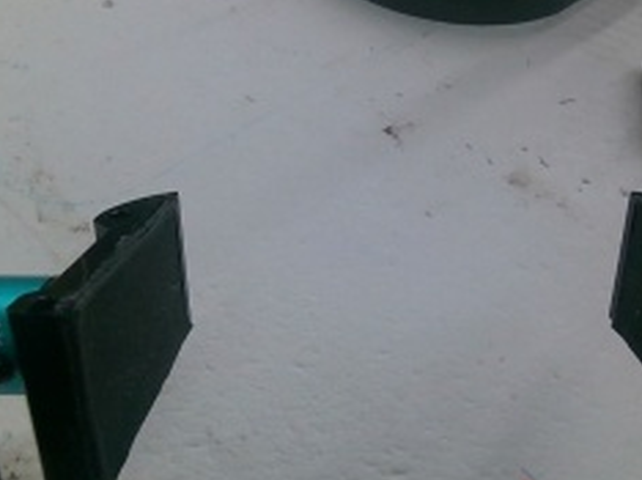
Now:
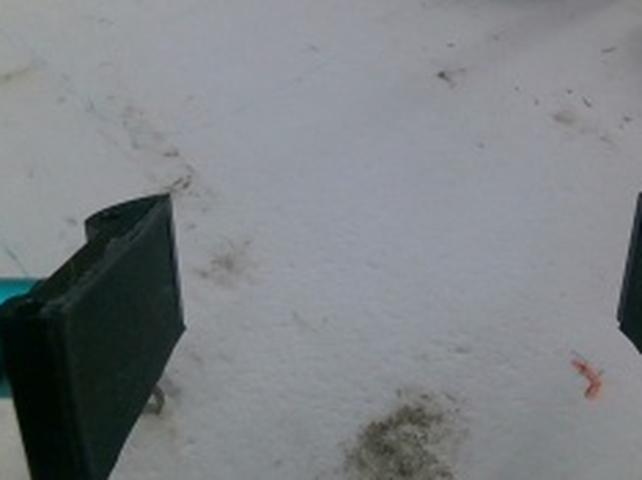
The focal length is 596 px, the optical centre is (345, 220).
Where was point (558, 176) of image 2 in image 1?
[511, 251]
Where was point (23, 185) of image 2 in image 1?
out of view
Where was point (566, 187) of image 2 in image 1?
[519, 264]
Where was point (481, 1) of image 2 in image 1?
[434, 44]
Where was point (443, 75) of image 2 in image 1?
[389, 130]
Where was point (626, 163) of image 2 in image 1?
[584, 233]
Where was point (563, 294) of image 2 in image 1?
[514, 398]
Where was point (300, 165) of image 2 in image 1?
[226, 241]
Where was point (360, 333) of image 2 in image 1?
[282, 455]
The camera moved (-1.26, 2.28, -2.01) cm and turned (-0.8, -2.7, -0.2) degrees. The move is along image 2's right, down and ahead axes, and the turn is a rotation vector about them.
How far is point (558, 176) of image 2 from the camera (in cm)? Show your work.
In image 1: (511, 251)
Lens distortion: small
Without the rotation = (511, 251) rotated by (0.8, 2.7, 0.2) degrees = (541, 244)
Disparity in y = 244 - 176 = 68 px
Pixels from centre = 244 - 220 = 24 px
Depth = (focal length * move down - pixels from centre * move ahead) / disparity = (596 * 2.28 - 24 * (-2.01)) / 68 = (1358.88 - (-48.24)) / 68 = 1407.12 / 68 = 20.7 cm
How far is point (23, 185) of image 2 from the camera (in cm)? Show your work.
In image 1: out of view, so can't triangulate
Depth: about 19.5 cm
